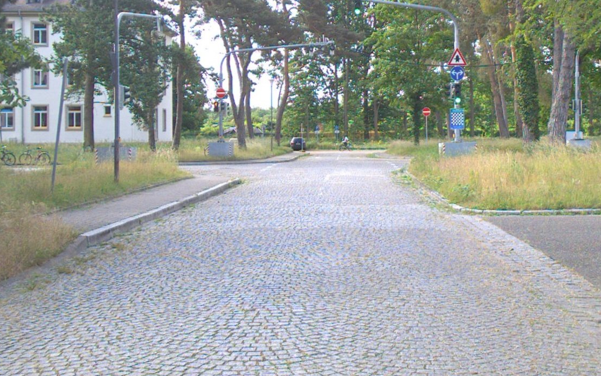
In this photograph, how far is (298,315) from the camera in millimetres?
7483

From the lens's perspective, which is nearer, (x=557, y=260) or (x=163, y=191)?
(x=557, y=260)

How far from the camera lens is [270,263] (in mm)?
10404

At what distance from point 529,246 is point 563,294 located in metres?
3.65

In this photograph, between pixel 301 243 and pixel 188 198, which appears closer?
pixel 301 243

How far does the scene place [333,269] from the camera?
9.84m

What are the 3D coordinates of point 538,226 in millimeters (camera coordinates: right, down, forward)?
(3932, 620, 14199)

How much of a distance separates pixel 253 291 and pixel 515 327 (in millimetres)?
2682

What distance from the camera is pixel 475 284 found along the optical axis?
9.02m

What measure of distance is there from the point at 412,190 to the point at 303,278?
1678cm

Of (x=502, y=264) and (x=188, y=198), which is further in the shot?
(x=188, y=198)

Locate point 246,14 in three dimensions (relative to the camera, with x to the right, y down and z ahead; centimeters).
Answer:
(-365, -1111, 5850)

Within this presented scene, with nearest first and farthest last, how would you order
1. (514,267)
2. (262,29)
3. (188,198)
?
(514,267)
(188,198)
(262,29)

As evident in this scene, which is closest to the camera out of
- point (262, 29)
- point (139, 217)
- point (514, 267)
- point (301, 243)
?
point (514, 267)

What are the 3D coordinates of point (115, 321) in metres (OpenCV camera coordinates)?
(-1.57, 1.08, 7.62)

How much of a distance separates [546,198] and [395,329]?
11.6 m

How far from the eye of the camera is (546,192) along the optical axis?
1784 cm

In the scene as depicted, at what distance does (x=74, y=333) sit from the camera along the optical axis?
7270 millimetres

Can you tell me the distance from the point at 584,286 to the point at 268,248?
4.31m

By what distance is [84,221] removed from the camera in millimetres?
15163

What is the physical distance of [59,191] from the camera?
17.6 metres

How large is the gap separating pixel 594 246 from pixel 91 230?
7.56m

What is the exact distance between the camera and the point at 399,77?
210 feet
